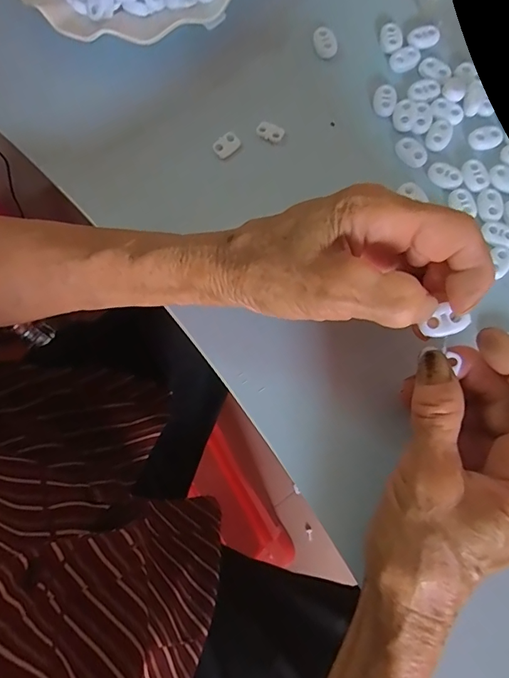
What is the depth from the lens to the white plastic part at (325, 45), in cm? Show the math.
Edges: (325, 26), (325, 59)
True size parallel to the image plane ≈ 2.3 cm
Apparent size = 59 − 26 = 33 px
Focal length ≈ 450 px
Depth = focal length × true size ÷ apparent size = 450 × 2.3 ÷ 33 = 31.4 cm
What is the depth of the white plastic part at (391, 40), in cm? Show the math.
Edges: (390, 22), (390, 54)
True size parallel to the image plane ≈ 2.2 cm
Apparent size = 54 − 22 = 32 px
Depth = focal length × true size ÷ apparent size = 450 × 2.2 ÷ 32 = 30.9 cm
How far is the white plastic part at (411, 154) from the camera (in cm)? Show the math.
Edges: (398, 140), (424, 164)
True size parallel to the image plane ≈ 2.3 cm
Apparent size = √((424 − 398)² + (164 − 140)²) = 35 px
Depth = focal length × true size ÷ apparent size = 450 × 2.3 ÷ 35 = 29.6 cm
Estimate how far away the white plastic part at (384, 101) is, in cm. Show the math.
Edges: (384, 84), (384, 117)
True size parallel to the image plane ≈ 2.2 cm
Apparent size = 117 − 84 = 33 px
Depth = focal length × true size ÷ apparent size = 450 × 2.2 ÷ 33 = 30.0 cm
